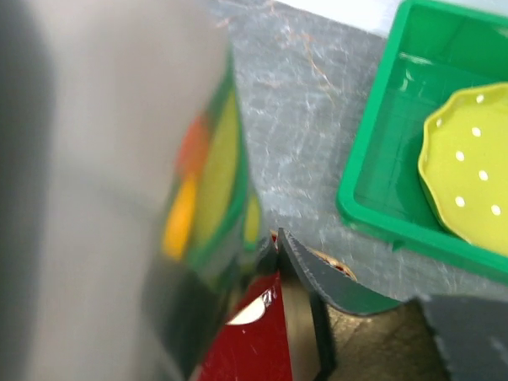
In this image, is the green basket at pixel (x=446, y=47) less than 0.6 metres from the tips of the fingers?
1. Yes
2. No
1. Yes
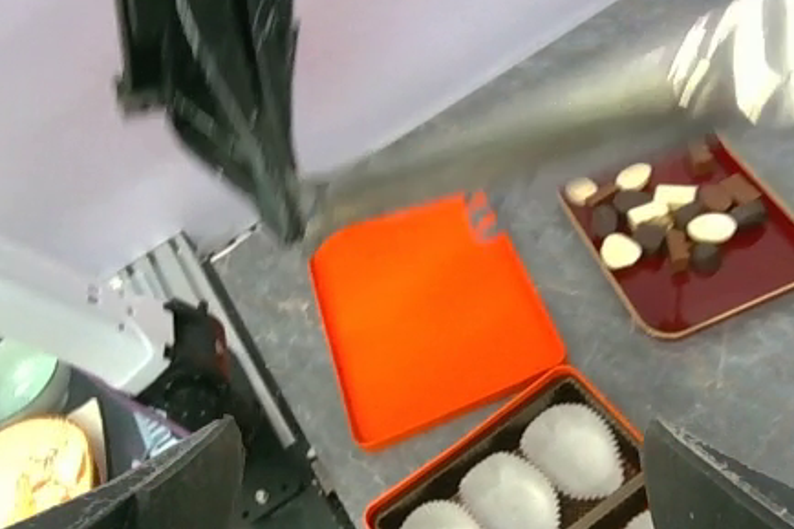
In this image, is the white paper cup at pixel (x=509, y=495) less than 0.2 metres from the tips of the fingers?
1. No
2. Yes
1. No
